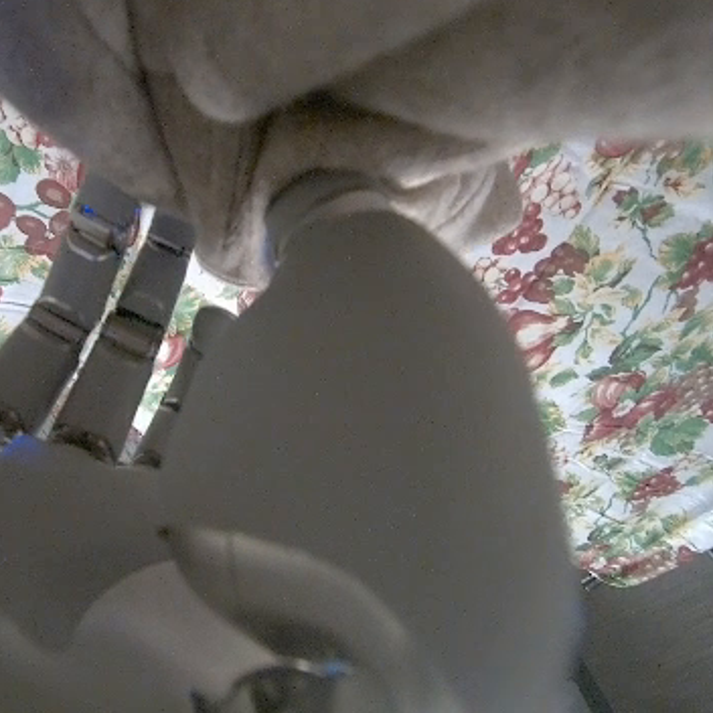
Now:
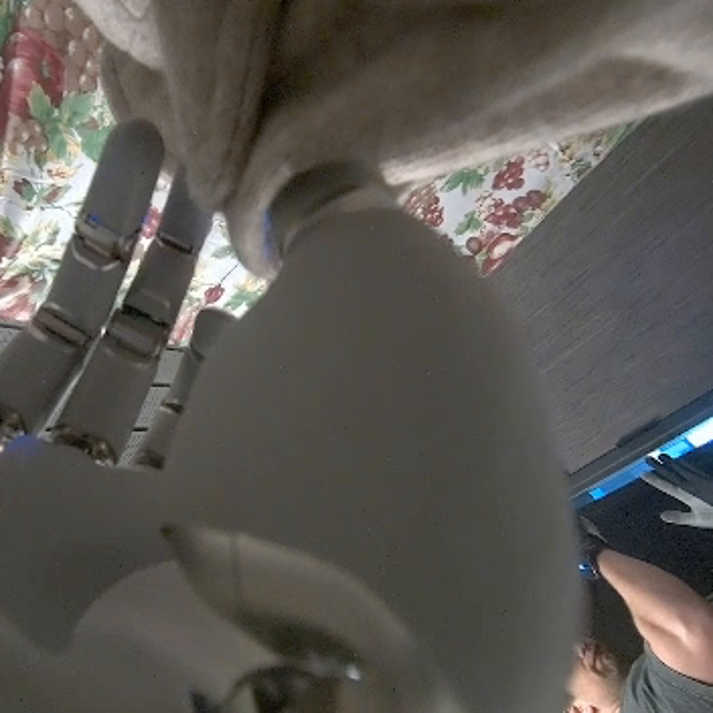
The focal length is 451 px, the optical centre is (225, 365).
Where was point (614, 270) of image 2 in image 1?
out of view
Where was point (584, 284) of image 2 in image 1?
out of view
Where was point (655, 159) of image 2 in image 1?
out of view
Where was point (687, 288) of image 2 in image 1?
out of view
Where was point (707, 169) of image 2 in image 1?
out of view
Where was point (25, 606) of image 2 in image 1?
on the gripper
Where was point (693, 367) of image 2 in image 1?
out of view
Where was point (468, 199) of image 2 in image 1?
out of view
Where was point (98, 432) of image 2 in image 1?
on the gripper
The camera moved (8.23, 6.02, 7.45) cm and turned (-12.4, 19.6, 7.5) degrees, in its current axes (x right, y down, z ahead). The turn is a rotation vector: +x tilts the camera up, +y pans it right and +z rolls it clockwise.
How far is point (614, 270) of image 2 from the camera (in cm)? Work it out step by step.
In image 1: out of view, so can't triangulate
Estimated depth ≈ 167.4 cm
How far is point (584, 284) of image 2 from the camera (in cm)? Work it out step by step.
In image 1: out of view, so can't triangulate
Estimated depth ≈ 173.1 cm
